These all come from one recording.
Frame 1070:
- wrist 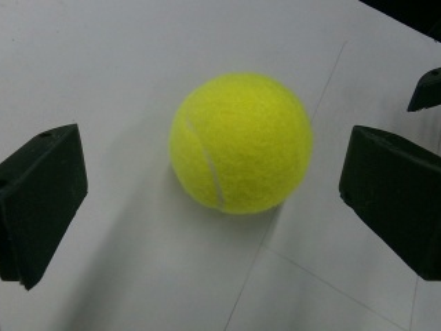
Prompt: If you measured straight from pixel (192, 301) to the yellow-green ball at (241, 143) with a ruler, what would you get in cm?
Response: ~8.2 cm

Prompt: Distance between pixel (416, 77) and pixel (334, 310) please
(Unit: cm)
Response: ~20.8 cm

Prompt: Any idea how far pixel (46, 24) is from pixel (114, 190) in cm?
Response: ~12.2 cm

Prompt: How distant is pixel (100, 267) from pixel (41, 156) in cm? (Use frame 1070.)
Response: ~8.4 cm

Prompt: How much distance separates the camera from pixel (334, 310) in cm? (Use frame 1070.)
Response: ~16.3 cm

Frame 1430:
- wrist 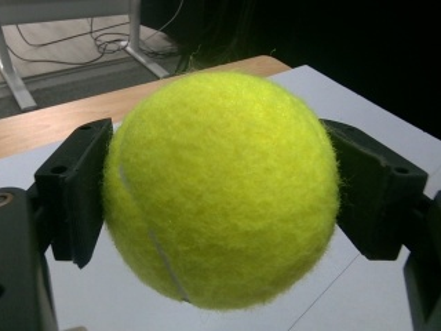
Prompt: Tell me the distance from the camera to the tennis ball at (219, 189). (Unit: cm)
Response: ~7.2 cm

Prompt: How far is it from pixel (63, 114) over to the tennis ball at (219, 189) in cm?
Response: ~41.1 cm

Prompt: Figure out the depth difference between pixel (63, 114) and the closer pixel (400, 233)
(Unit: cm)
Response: ~32.1 cm

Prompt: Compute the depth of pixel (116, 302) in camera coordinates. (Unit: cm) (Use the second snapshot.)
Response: ~22.3 cm

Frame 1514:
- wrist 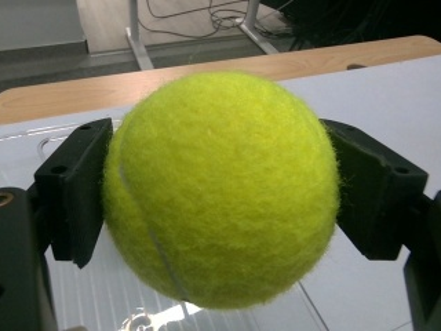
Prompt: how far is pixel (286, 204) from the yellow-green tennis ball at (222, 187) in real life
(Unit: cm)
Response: ~1.6 cm

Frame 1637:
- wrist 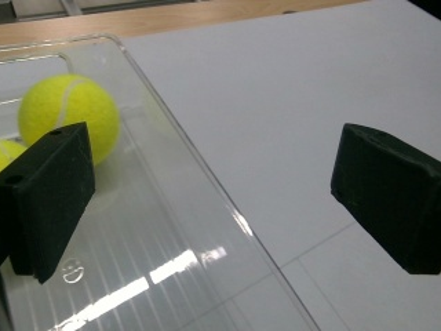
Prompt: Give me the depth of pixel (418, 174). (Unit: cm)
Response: ~7.3 cm

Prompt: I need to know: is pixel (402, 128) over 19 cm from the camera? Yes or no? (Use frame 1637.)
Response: yes

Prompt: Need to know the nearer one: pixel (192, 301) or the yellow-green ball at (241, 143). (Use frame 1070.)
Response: the yellow-green ball at (241, 143)

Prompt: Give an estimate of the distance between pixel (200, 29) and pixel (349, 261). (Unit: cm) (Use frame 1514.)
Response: ~202.3 cm

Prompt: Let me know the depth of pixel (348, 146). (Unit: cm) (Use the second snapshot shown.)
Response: ~9.6 cm

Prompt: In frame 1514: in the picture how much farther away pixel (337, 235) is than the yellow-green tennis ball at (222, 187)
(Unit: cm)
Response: ~19.8 cm

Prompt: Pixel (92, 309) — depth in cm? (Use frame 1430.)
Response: ~21.5 cm

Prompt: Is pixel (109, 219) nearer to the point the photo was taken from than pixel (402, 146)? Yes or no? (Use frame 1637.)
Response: no

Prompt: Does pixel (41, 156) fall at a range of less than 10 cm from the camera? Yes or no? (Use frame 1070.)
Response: yes

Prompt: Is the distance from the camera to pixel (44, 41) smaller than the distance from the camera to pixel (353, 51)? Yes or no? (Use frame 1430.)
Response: no

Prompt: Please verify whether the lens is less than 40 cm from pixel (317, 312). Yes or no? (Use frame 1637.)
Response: yes

